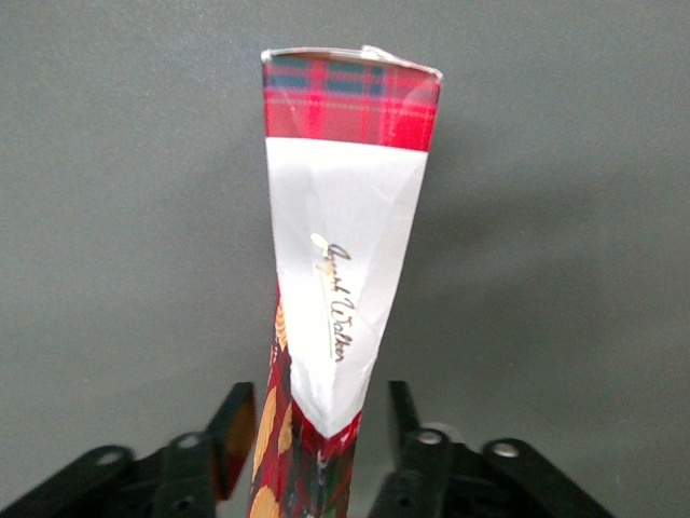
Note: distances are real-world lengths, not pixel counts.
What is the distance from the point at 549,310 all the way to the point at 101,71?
24.7 cm

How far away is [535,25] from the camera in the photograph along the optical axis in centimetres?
18.1

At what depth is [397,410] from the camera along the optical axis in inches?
5.18

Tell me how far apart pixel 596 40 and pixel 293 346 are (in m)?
0.187

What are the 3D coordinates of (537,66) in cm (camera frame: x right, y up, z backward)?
(8.5, 8.9, -18.6)

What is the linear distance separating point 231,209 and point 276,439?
10.8cm

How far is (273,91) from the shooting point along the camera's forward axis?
92 mm

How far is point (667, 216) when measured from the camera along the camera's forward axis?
209 mm

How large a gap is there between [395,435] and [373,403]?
109 mm

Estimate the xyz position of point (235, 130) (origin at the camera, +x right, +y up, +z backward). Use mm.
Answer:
(-52, 62, -193)

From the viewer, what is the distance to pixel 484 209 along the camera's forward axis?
206 millimetres

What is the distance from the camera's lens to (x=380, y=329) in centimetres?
10.8

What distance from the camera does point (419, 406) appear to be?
242 mm

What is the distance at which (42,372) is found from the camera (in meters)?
0.232

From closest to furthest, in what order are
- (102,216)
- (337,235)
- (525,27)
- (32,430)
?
1. (337,235)
2. (525,27)
3. (102,216)
4. (32,430)

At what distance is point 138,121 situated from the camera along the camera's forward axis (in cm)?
19.1

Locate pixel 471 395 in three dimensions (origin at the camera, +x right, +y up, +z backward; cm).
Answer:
(7.1, -7.5, -24.0)

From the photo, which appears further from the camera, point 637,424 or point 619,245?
point 637,424

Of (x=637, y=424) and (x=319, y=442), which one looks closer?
(x=319, y=442)

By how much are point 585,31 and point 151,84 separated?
193 millimetres

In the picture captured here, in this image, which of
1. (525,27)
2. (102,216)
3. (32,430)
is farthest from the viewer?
(32,430)

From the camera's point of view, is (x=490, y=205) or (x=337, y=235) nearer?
(x=337, y=235)

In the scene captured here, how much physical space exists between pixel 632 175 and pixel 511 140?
2.49 inches
